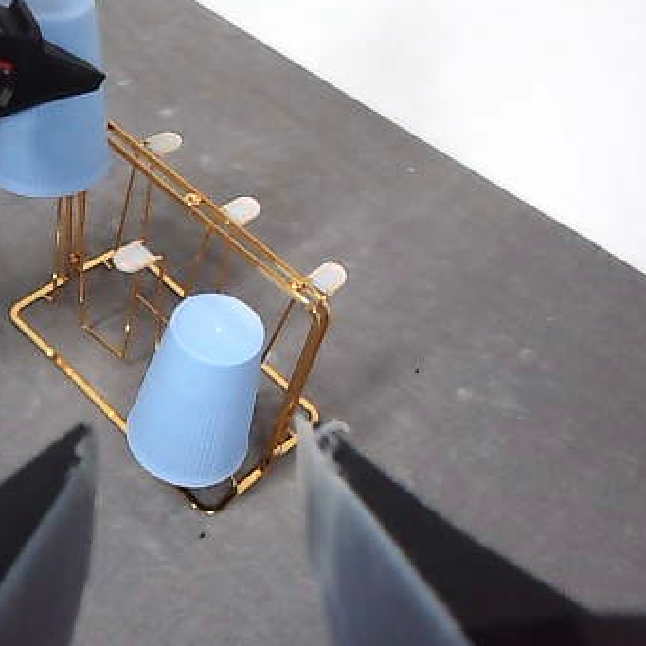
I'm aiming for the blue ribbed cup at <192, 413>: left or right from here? Left, judging by the image.
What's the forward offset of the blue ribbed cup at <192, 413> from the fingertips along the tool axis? 333 millimeters or so.
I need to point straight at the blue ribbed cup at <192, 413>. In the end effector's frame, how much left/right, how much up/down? Move 13 millimeters left and 182 millimeters down.
